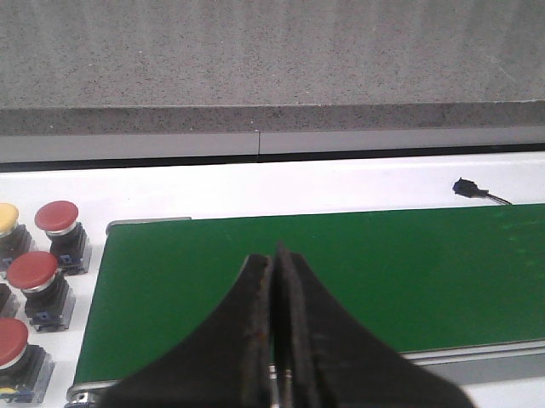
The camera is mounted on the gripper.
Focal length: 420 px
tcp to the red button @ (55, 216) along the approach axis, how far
0.269 metres
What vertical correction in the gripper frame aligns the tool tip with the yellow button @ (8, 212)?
0.091 metres down
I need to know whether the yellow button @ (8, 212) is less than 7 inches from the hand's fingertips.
no
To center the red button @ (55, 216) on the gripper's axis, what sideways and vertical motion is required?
0.201 metres left / 0.094 metres down
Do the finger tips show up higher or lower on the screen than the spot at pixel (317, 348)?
higher
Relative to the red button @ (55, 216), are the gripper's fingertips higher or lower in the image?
lower
